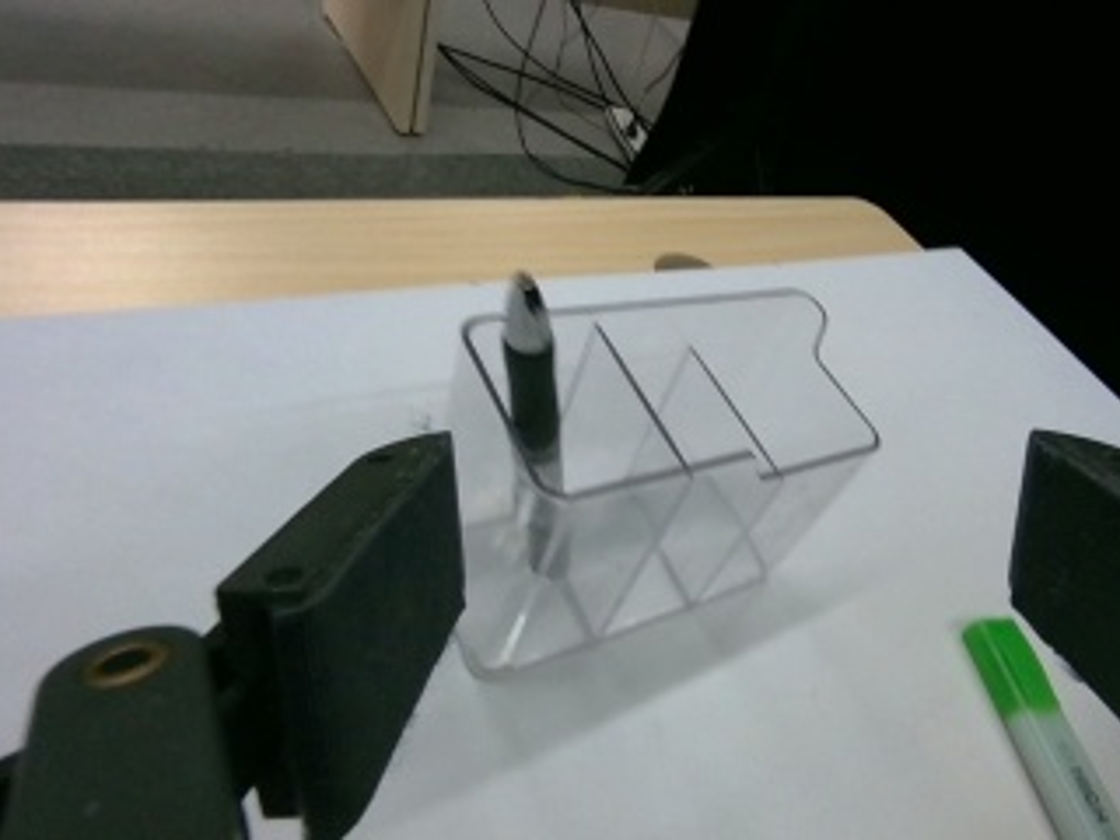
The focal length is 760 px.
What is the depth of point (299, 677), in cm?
6.3
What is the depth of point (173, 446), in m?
0.26
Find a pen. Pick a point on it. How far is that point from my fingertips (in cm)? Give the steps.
Where the fingertips would meet: at (743, 471), depth: about 11.4 cm
Pen: at (1072, 796), depth: about 27.2 cm
Forward = object depth - fingertip depth = 27.2 - 11.4 = 15.8 cm
Right of the fingertips: about 13.3 cm
Down from the fingertips: about 12.8 cm
Straight-line distance = sqrt(forward^2 + right^2 + down^2) = sqrt(15.8^2 + 13.3^2 + 12.8^2) = 24.3 cm
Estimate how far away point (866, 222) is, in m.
0.62
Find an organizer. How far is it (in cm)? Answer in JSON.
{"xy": [719, 435], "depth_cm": 24.8}
